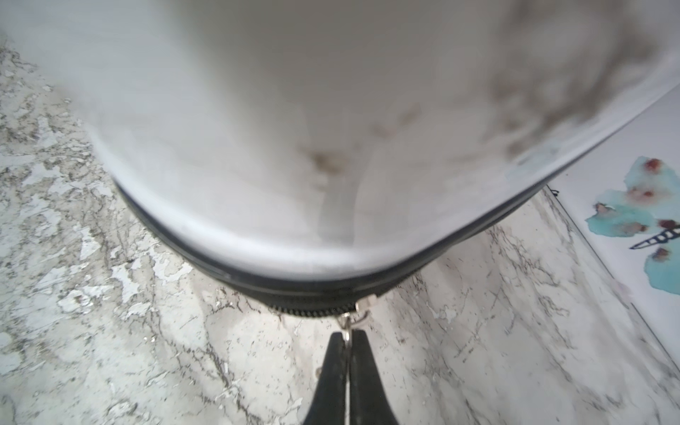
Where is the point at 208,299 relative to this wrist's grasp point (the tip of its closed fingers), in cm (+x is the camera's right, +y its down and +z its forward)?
(-10.0, 1.0, 8.3)

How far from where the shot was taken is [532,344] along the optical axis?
8.68 inches

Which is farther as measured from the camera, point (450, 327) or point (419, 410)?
point (450, 327)

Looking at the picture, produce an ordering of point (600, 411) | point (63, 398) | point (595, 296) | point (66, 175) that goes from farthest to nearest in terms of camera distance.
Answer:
point (595, 296)
point (600, 411)
point (66, 175)
point (63, 398)

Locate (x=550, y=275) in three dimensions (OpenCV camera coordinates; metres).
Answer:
(0.225, 0.063, 0.255)

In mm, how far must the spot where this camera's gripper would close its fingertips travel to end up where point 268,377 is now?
107

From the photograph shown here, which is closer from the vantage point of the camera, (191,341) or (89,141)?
(191,341)

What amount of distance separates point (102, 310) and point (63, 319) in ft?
0.067

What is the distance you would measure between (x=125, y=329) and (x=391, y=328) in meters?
0.192

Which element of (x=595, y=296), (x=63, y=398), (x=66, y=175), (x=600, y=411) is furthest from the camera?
(x=595, y=296)

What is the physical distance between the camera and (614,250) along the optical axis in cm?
28.3

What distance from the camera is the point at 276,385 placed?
0.167m

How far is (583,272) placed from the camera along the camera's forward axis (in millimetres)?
266

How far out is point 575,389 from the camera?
0.700ft

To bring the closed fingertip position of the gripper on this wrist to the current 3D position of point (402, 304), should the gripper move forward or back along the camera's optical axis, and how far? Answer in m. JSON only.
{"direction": "forward", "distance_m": 0.113}

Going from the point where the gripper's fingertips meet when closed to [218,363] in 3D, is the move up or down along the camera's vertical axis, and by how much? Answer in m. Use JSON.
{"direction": "down", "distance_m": 0.048}

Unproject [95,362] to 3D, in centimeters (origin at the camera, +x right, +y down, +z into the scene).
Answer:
(-15.7, 9.0, 15.2)

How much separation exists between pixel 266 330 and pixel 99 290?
11.8 cm

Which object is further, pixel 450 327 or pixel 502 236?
pixel 502 236

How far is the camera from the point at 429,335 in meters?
0.203

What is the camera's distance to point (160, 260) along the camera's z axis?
0.180 meters

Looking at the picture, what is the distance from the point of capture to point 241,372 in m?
0.166

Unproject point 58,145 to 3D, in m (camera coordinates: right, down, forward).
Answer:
(-0.231, -0.050, 0.194)

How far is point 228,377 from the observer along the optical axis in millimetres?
163

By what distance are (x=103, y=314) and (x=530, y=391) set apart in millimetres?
336
